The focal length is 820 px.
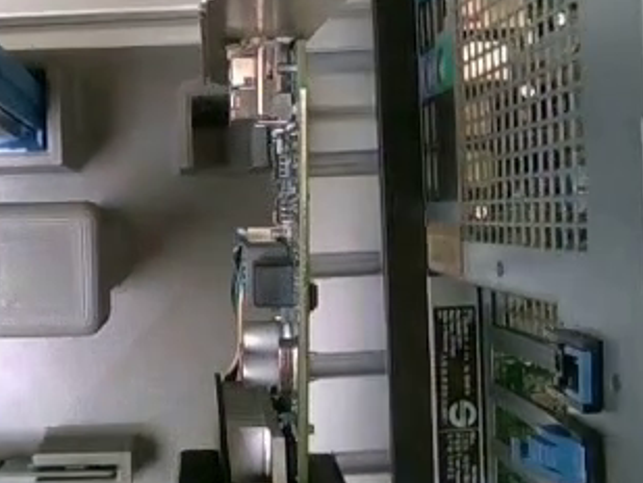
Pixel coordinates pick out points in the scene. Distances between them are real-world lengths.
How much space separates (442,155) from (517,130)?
0.066m

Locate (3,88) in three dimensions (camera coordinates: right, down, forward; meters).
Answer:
(-0.089, -0.043, 0.219)

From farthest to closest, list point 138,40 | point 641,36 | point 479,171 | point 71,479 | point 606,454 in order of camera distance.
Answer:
1. point 138,40
2. point 71,479
3. point 479,171
4. point 606,454
5. point 641,36

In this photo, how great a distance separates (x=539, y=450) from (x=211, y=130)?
15.1 cm

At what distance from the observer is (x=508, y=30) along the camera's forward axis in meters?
0.228

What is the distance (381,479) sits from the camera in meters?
0.326

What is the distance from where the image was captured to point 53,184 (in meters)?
0.305

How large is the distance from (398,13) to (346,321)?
4.65 inches

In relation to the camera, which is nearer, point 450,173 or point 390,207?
point 450,173

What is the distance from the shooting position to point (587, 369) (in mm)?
186

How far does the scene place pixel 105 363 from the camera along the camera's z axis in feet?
1.016

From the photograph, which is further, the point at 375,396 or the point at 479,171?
the point at 375,396

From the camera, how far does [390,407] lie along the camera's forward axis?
31.8 centimetres

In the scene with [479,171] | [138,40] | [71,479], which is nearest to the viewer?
[479,171]

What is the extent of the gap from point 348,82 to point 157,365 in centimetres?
13.2

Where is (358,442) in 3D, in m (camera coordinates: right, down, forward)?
(0.014, 0.078, 0.326)

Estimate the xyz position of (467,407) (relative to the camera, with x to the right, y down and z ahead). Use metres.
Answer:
(0.053, 0.062, 0.317)

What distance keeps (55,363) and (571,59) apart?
214 mm

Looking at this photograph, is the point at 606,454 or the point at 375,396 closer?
the point at 606,454

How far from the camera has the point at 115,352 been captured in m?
0.310

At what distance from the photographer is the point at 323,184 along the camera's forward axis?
0.322 metres

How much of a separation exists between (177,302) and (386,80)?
0.378 ft

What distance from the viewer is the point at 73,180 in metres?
0.307
